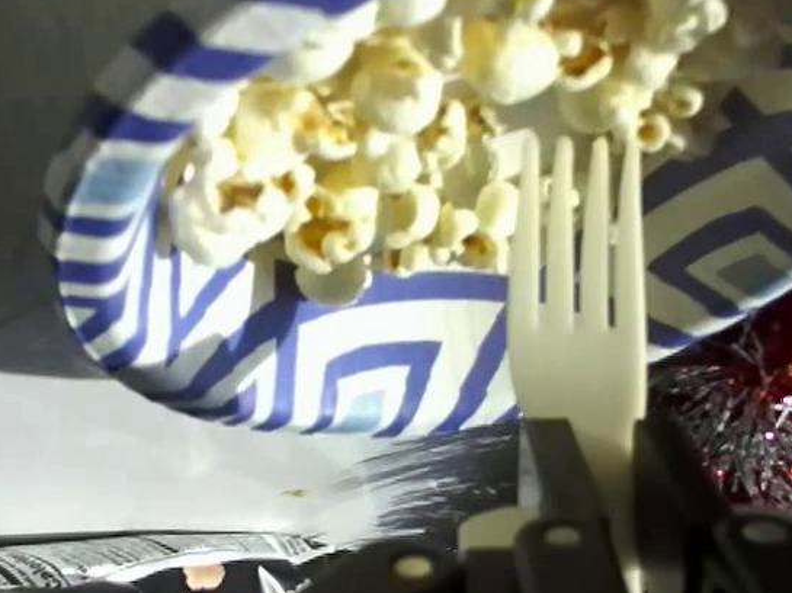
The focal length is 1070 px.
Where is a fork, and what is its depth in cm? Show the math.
Position in the image: (576, 343)
Edges: (512, 371), (644, 371)
Size in the image = 644 - 512 = 132 px
True size ≈ 2.1 cm
Distance = focal length · true size / size in the image = 1070 · 2.1 / 132 = 17.0 cm
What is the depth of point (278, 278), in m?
0.206
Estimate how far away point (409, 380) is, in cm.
22.3
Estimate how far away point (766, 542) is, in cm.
12.3
